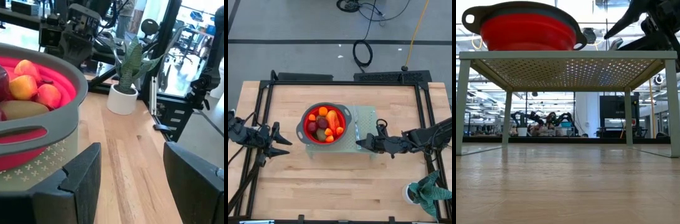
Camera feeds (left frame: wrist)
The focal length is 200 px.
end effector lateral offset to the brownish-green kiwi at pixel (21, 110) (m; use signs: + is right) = -0.104
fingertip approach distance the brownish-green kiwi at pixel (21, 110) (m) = 0.097
